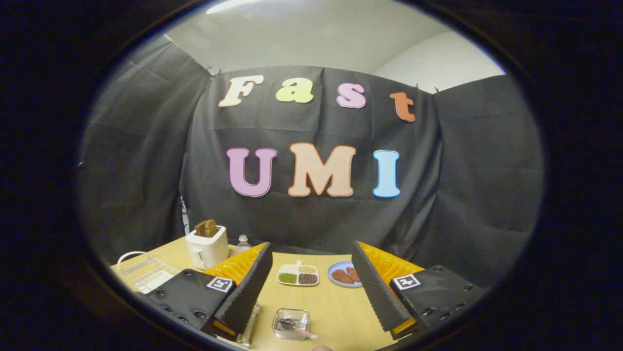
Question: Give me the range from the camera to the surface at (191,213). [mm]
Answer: 808 millimeters or so.

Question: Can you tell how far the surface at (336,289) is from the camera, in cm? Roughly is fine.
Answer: I'd estimate 43 centimeters.

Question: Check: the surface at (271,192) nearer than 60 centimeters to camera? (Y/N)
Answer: N

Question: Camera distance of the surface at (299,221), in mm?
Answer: Maybe 828 millimeters.

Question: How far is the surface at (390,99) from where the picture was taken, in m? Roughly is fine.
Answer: Maybe 0.87 meters.

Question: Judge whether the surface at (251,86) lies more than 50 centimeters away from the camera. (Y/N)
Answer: Y

